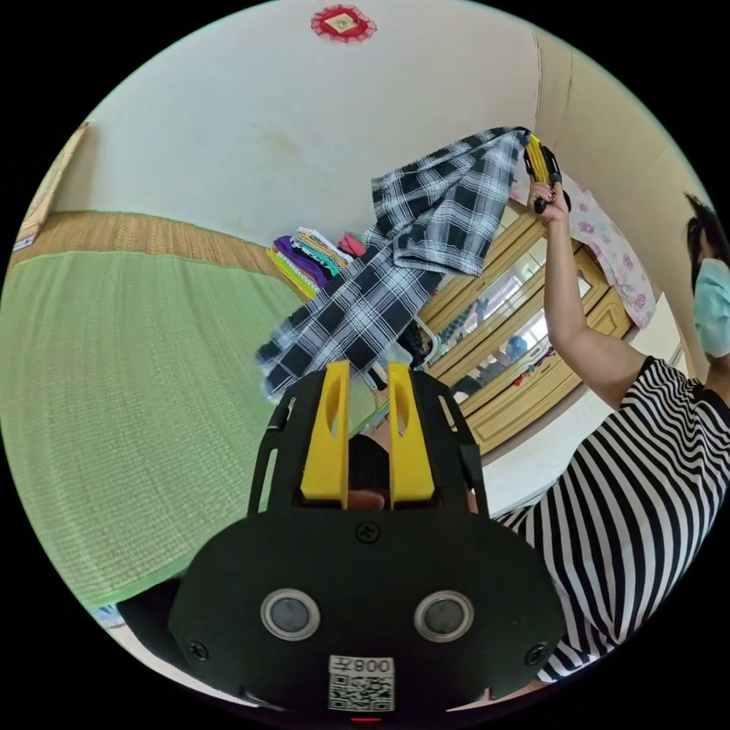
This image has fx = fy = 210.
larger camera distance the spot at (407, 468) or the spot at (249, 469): spot at (249, 469)
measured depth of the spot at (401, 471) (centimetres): 6.7
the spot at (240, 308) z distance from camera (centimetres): 42.6
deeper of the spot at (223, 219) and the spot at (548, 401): spot at (548, 401)
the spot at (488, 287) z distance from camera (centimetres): 120.8
